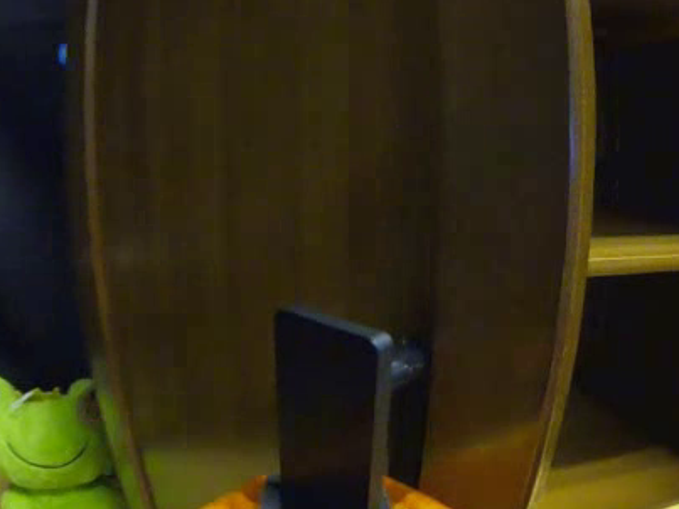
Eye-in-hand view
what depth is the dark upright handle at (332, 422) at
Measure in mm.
112 mm
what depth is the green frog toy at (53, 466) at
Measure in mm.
426 mm
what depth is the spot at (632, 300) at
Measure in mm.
629 mm
